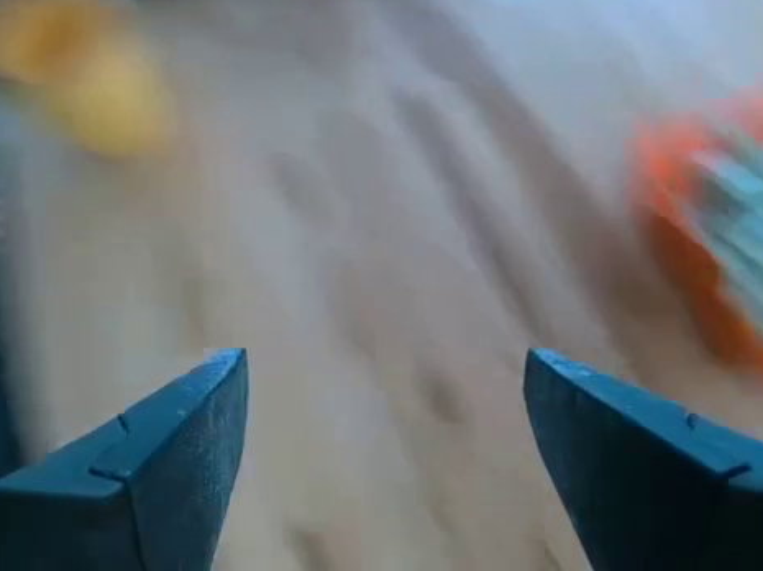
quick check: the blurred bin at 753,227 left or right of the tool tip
Right, no doubt.

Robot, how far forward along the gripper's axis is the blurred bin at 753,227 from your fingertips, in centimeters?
Looks like 17.0 centimeters.

